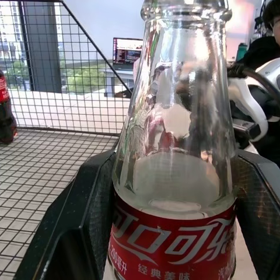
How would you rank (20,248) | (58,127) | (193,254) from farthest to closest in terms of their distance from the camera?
(58,127)
(20,248)
(193,254)

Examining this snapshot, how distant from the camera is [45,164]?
1.026 ft

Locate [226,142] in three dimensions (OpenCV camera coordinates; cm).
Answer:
(2.9, 0.1, 7.6)

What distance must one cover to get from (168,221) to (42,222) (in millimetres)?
35

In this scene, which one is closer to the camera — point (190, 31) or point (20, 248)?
point (190, 31)

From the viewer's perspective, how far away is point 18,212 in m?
0.224

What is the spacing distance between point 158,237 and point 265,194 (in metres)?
0.034

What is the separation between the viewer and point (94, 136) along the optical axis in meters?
0.402

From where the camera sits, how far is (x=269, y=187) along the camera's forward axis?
0.210 ft

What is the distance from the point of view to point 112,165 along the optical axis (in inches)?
3.28

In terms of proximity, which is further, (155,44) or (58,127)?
(58,127)

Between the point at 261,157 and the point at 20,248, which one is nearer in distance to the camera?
the point at 261,157

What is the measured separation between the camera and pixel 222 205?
0.073 metres

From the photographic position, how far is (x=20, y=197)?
24.6 centimetres

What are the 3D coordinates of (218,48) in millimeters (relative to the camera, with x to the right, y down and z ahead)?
(26, -31, 75)

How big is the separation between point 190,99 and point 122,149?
0.028m

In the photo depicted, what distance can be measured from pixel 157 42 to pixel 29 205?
21.9cm

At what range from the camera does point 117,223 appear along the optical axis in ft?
0.256

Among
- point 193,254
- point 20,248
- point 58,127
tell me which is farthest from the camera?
point 58,127

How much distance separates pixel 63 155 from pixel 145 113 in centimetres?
28.6

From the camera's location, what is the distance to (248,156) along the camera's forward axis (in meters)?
0.080

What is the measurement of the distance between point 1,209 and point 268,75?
0.332 metres

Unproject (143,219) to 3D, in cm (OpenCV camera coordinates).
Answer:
(0.1, 2.4, 7.0)
